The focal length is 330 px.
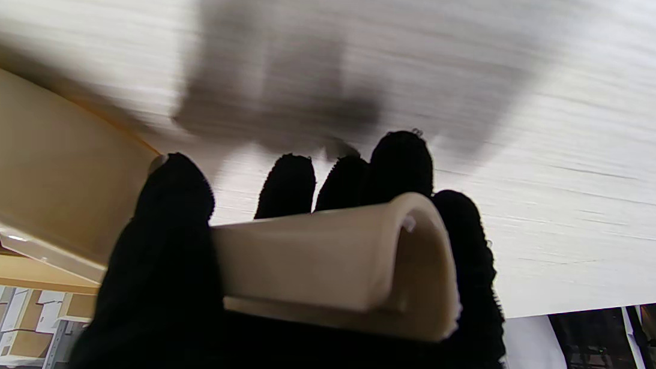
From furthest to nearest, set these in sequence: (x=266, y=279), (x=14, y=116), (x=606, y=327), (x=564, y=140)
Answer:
(x=606, y=327)
(x=564, y=140)
(x=14, y=116)
(x=266, y=279)

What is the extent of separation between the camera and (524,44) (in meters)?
0.082

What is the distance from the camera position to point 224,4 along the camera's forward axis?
0.256 ft

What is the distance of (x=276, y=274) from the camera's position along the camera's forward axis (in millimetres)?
64

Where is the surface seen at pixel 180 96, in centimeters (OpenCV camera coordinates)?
(-5.0, -3.0, 10.9)

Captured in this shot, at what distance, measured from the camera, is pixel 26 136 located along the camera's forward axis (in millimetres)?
90

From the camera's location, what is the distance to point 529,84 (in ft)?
0.307

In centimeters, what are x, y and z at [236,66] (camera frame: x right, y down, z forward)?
(-2.7, -3.5, 9.5)

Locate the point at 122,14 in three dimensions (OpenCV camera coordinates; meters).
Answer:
(-0.053, -0.044, 0.083)

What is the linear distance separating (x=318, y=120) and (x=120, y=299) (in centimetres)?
7.9

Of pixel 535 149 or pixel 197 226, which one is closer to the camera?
pixel 197 226

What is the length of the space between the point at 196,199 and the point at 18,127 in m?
0.058

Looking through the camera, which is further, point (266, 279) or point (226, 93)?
point (226, 93)

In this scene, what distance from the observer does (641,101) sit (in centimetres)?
9.6

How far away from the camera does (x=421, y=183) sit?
0.081 metres

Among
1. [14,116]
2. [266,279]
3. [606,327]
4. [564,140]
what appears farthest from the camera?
[606,327]

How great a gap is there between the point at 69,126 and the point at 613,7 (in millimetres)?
147

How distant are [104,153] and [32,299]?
86.2 centimetres

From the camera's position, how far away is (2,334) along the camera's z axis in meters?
0.651

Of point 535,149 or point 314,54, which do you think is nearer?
point 314,54

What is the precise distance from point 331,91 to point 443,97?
3.5cm

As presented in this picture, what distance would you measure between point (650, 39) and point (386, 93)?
6.5 cm

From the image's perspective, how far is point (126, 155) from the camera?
11.0 cm
